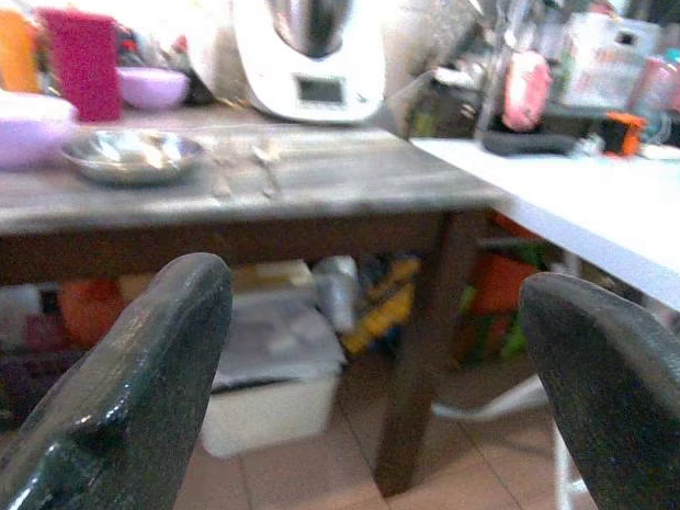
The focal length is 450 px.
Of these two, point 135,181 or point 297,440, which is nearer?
point 135,181

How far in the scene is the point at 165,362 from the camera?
6.6cm

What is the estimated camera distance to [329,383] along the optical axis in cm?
101.8

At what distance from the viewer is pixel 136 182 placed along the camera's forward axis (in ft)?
1.610

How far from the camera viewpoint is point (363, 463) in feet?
3.322

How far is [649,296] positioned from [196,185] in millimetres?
504

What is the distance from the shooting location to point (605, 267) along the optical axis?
49.0cm

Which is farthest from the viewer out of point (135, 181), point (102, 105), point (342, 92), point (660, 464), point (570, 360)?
point (342, 92)

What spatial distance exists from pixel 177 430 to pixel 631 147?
1.083 metres

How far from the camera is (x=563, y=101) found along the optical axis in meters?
0.978

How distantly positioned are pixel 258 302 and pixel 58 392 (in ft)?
3.303

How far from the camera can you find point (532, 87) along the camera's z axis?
857 mm

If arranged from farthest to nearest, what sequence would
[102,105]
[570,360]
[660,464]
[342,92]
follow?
[342,92] → [102,105] → [570,360] → [660,464]

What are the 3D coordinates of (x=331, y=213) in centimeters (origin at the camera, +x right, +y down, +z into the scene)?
(-1.0, -4.9, 53.1)

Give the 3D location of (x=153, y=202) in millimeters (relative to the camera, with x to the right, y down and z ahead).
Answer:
(-197, -55, 473)

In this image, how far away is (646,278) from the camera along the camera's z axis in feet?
1.486

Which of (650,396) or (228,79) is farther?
(228,79)

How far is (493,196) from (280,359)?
0.554 m

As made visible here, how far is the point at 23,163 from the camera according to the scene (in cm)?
50.2

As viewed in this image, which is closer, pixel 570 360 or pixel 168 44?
pixel 570 360

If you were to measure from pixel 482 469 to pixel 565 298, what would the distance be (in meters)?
1.083

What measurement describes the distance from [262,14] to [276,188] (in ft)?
1.716

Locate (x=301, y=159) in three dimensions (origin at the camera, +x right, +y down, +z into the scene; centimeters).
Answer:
(-5.7, -14.0, 65.9)
